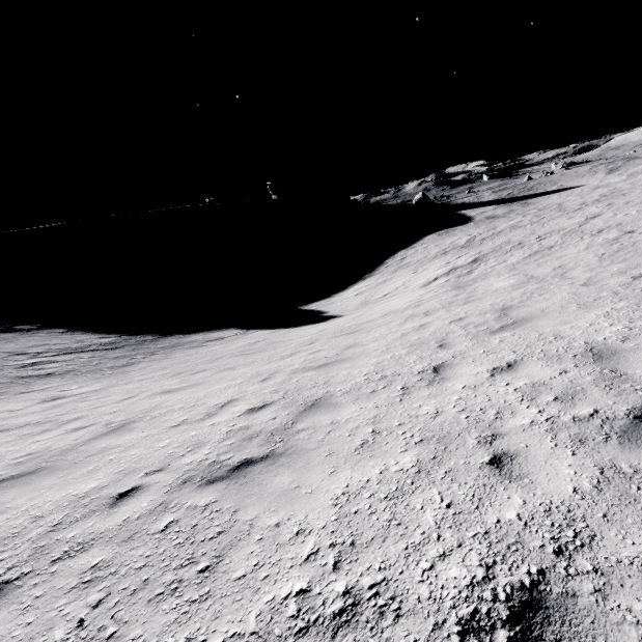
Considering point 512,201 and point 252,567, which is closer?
point 252,567

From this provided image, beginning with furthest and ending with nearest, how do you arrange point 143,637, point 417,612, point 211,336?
1. point 211,336
2. point 143,637
3. point 417,612

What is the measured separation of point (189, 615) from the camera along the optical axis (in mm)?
2264

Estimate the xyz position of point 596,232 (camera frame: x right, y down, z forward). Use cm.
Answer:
(1300, -414, 1547)

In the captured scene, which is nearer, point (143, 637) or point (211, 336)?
point (143, 637)

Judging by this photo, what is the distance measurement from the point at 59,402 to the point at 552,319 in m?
13.3

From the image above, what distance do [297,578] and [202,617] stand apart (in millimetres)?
651

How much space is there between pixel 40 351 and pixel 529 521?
88.1 feet

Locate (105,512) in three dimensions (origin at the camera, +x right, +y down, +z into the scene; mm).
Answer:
(-2378, 2119, 3702)

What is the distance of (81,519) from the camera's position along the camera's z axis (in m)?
3.68

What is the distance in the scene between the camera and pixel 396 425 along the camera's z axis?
410 centimetres

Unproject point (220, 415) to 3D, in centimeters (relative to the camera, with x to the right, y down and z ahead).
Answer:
(-184, 173, 611)

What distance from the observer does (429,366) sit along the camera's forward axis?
588 cm

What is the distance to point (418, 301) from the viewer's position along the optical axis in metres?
14.8

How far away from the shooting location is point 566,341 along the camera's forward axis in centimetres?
518

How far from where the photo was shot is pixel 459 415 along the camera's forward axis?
3898 millimetres

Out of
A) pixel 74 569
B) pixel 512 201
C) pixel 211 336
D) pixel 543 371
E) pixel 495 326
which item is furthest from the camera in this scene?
pixel 512 201

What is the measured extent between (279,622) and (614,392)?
3.76m

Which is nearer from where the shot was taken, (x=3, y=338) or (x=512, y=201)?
(x=3, y=338)

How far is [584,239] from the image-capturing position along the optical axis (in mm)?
15135

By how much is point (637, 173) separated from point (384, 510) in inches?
2117

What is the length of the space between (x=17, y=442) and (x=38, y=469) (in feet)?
7.72

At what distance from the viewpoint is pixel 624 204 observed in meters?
20.2
